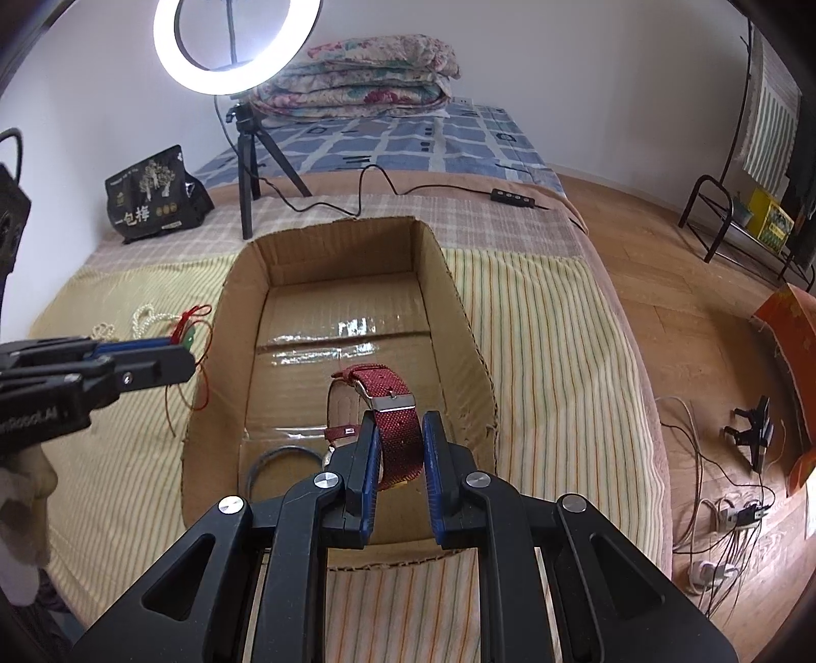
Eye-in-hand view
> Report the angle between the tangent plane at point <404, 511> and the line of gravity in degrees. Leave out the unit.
86
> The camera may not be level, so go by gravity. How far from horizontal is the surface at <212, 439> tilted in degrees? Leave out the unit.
84
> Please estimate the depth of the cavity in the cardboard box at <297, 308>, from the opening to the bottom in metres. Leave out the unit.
0.055
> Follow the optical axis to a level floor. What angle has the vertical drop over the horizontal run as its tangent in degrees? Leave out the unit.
51
